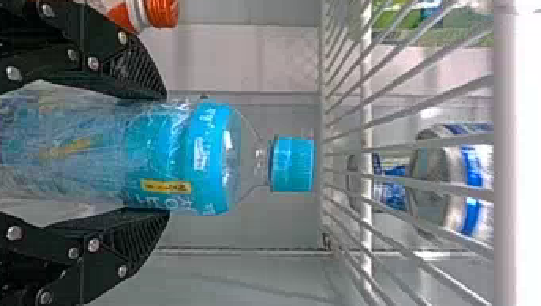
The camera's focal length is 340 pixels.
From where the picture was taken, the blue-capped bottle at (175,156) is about 0.174 m away.
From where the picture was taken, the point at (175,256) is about 0.382 m away.
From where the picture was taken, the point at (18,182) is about 0.191 m away.
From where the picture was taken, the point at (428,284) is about 0.299 m away.
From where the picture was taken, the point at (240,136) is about 0.189 m away.
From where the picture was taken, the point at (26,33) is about 0.117 m away.
